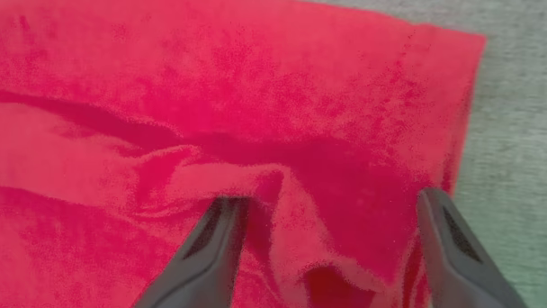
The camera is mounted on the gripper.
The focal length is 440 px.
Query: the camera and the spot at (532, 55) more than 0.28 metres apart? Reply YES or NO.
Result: NO
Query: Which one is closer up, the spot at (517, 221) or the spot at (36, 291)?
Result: the spot at (517, 221)
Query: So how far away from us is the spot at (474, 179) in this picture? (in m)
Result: approx. 0.113 metres
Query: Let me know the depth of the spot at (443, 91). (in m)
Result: approx. 0.104 metres
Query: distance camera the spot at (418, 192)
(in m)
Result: approx. 0.096 metres
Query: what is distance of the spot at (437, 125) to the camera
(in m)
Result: approx. 0.104 metres
